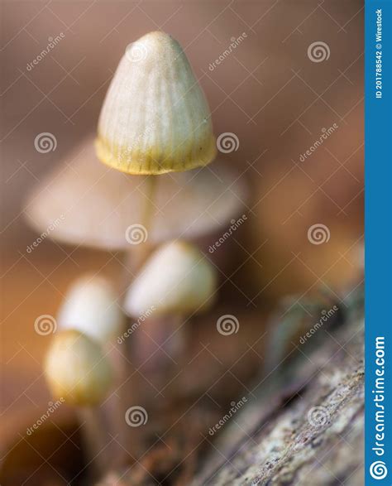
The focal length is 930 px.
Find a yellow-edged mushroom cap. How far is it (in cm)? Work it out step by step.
Location: (155, 113)
Edge pixels: (154, 33), (155, 174)
Span in the image = sqrt((155 - 154)**2 + (174 - 33)**2) = 141 px
True span ~ 1.2 cm
Distance from the camera = focal length * true span / span in the image = 930 * 1.2 / 141 = 7.9 cm
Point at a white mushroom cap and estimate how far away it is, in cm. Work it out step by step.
Location: (122, 203)
Edge pixels: (26, 204), (245, 199)
Span in the image = sqrt((245 - 26)**2 + (204 - 199)**2) = 219 px
True span ~ 2.3 cm
Distance from the camera = focal length * true span / span in the image = 930 * 2.3 / 219 = 9.8 cm
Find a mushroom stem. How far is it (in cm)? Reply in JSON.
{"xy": [95, 440], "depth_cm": 9.6}
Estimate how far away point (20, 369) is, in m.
0.10
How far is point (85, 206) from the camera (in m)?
0.10
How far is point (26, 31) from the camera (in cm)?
9.4
